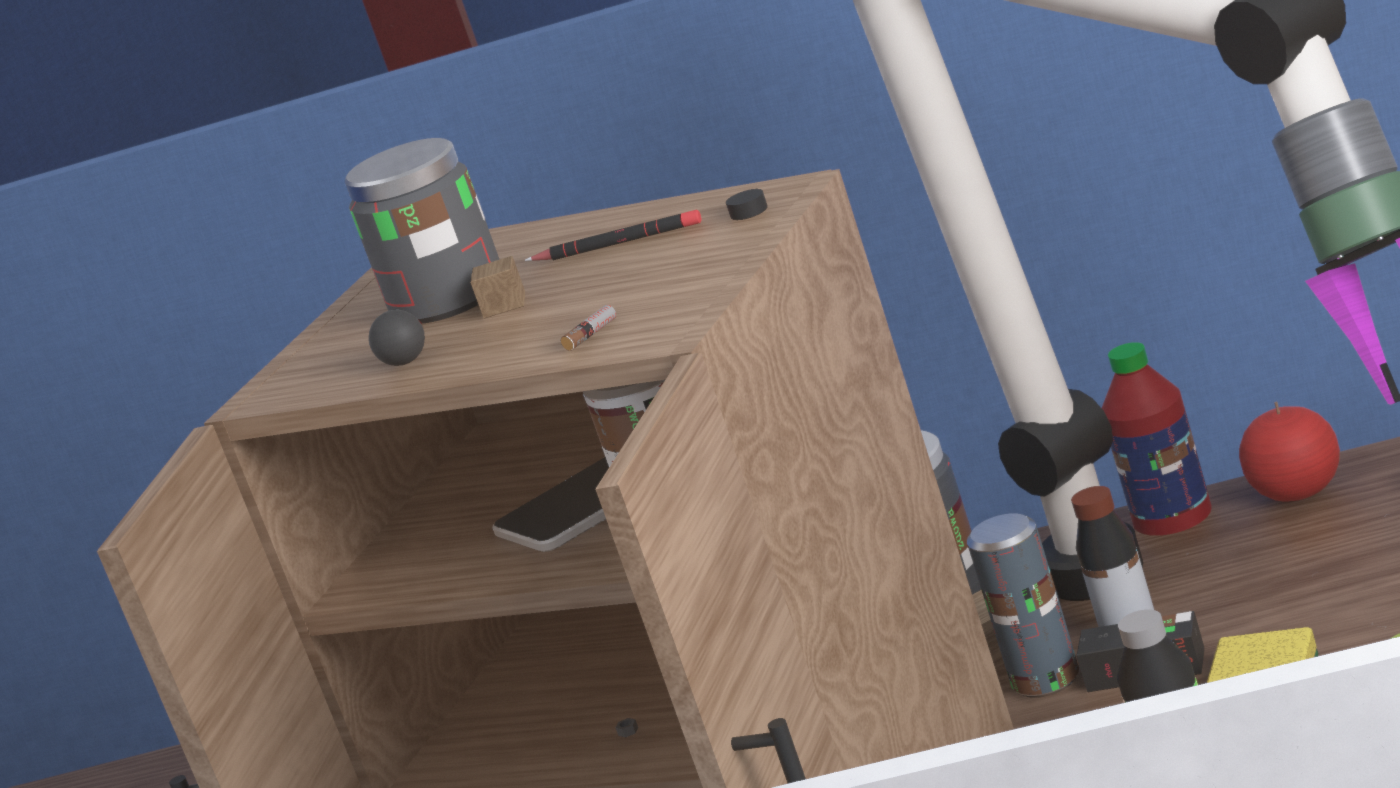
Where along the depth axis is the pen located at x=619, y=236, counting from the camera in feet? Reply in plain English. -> Its depth is about 6.5 ft.
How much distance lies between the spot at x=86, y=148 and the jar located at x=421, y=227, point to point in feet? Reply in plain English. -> Around 12.6 ft, point to point.
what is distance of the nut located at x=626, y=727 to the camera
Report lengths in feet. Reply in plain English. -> That's 6.5 ft.
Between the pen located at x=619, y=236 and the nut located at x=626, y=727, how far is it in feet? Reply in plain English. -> Looks like 1.1 ft.
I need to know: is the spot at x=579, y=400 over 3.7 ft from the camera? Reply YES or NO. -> YES
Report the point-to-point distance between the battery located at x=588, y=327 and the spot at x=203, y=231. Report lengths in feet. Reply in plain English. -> Roughly 3.3 ft in a straight line.
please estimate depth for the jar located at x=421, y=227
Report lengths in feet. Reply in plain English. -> Roughly 6.3 ft from the viewpoint.
